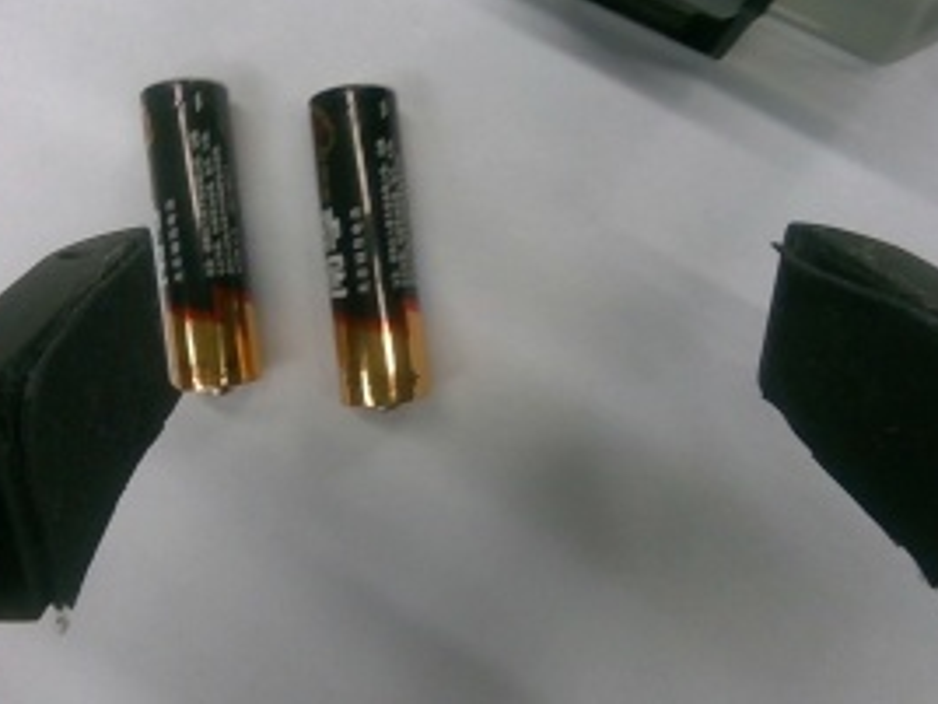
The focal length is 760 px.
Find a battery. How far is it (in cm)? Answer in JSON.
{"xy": [355, 117], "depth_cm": 11.6}
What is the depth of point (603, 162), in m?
0.12
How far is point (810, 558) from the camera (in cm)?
12.1
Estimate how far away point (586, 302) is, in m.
0.12
